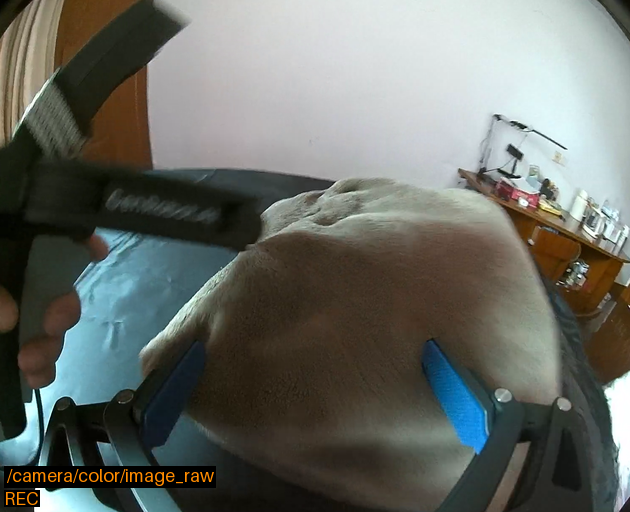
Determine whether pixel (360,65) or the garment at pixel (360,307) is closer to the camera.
garment at pixel (360,307)
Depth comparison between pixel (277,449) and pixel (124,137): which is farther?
pixel (124,137)
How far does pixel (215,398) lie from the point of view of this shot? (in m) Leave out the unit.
0.106
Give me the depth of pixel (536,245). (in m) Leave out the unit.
1.010
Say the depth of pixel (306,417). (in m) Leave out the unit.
0.104
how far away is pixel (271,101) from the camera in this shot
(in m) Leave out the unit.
1.354
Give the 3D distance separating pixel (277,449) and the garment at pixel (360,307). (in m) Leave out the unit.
0.086
